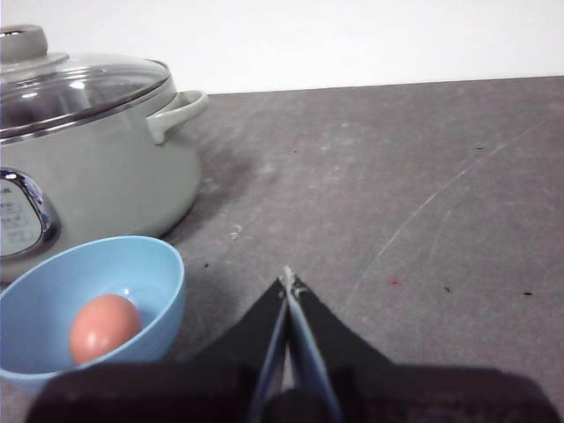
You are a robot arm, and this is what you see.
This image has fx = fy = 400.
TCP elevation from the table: 13 cm
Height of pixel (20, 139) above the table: 13 cm
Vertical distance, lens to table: 22 cm
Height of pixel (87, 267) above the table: 4 cm
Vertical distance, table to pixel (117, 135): 12 cm
